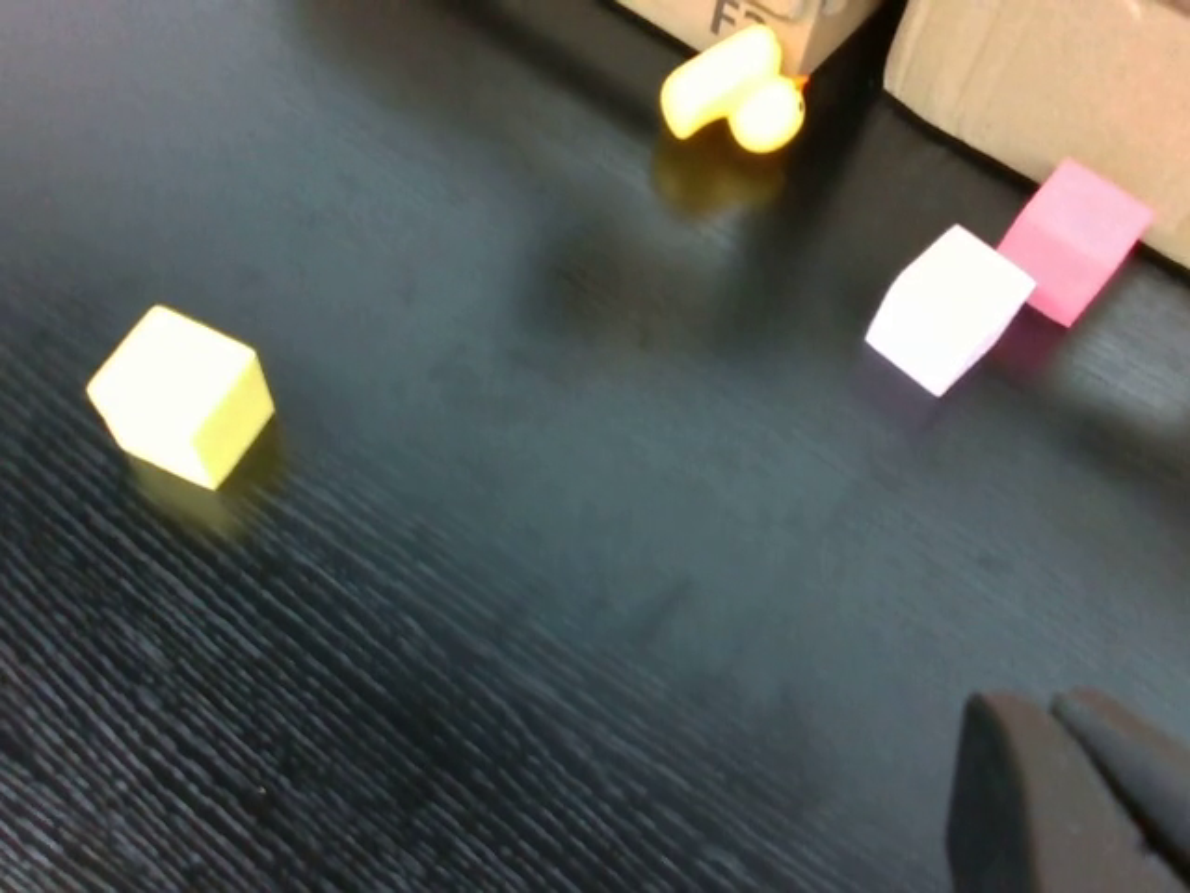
Q1. How wide does the hand have to open to take the yellow cube, in centimetres?
A1. roughly 4.9 cm

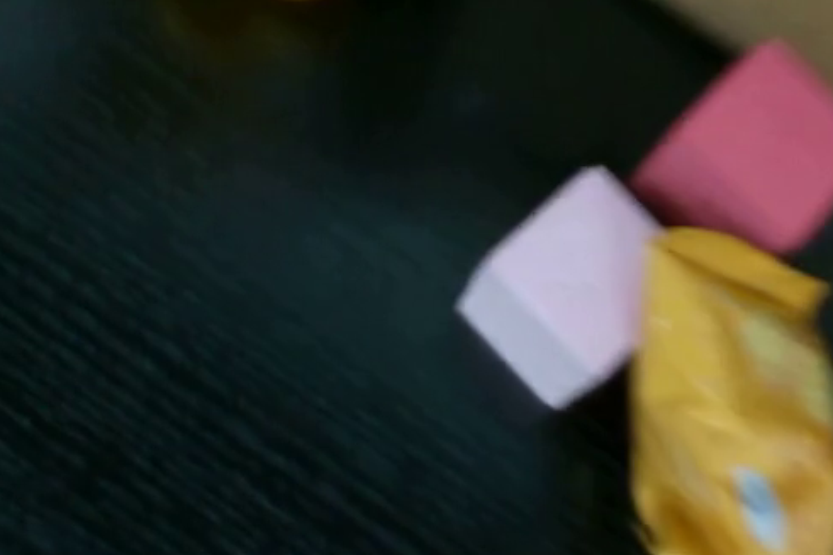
Q2. How wide does the hand have to open to take the pale pink cube, in centimetres?
A2. roughly 4.8 cm

